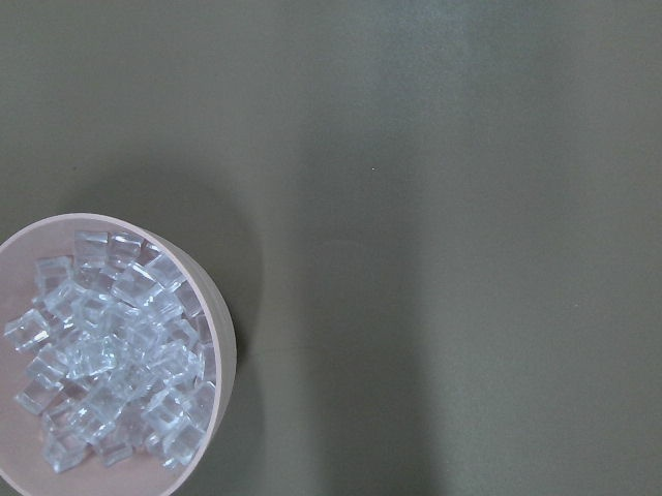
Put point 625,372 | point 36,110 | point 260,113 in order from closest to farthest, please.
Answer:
point 625,372, point 260,113, point 36,110

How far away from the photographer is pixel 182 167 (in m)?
0.398

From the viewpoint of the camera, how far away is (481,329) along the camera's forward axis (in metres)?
0.349

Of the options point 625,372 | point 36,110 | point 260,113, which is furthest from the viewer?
point 36,110

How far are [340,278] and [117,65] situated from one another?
26.6 centimetres

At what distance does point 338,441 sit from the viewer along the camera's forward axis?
1.221 feet

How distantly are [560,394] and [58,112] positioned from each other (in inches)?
18.51

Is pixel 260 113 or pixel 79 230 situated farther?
pixel 260 113

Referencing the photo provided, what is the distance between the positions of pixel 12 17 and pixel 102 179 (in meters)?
0.179

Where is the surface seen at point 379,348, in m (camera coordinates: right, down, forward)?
(0.036, 0.078, 0.365)

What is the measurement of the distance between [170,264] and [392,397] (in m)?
0.190

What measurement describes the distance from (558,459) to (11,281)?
414mm

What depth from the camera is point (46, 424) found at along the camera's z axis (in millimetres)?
357

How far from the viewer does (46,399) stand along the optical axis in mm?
361

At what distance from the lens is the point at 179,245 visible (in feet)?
1.312

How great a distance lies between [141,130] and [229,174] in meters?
0.089

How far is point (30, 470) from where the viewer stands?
33.6 cm

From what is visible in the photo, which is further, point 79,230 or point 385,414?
point 385,414

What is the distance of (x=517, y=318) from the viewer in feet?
1.127

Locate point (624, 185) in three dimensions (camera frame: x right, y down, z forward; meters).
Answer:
(0.201, -0.042, 0.328)

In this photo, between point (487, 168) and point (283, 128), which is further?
point (283, 128)

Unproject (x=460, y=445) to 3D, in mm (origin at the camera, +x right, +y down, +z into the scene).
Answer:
(95, 147, 352)

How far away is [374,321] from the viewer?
14.38 inches
